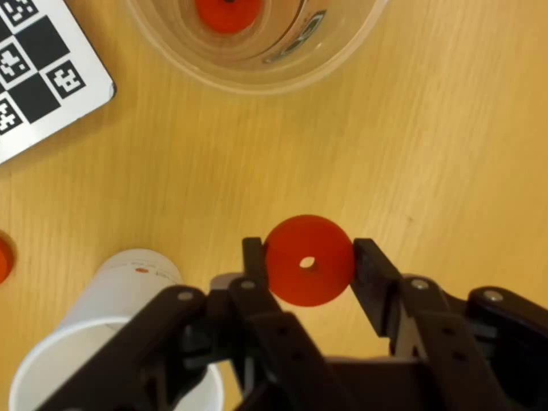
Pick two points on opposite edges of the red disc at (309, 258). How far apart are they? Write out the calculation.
Physical size ≈ 3.7 cm
Opposite edges: (304, 215), (316, 305)
Size in pixels = √((316 - 304)² + (305 - 215)²) = 91 px
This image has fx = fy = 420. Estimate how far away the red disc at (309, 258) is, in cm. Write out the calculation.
Distance from the camera = focal length × physical size / size in pixels = 420 × 3.7 / 91 = 17.1 cm
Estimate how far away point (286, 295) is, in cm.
16.7
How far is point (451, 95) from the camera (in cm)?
27.3
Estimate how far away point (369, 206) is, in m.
0.289
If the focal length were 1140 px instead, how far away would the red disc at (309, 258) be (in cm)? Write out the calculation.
Distance from the camera = focal length × physical size / size in pixels = 1140 × 3.7 / 91 = 46.4 cm
